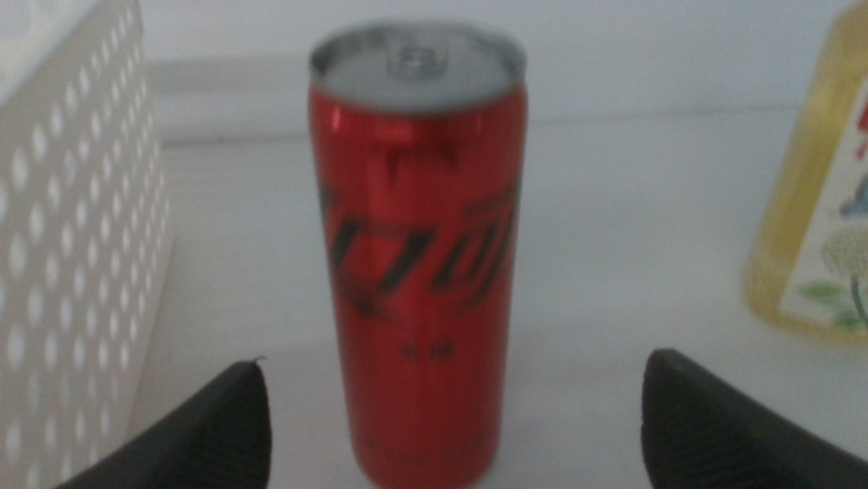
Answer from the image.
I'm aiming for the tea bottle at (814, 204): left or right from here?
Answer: right
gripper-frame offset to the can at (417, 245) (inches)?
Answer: 0.3 inches to the left, then 0.7 inches up, then 1.5 inches forward
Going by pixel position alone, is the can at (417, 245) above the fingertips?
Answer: yes
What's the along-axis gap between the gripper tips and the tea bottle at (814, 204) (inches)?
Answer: 5.4 inches
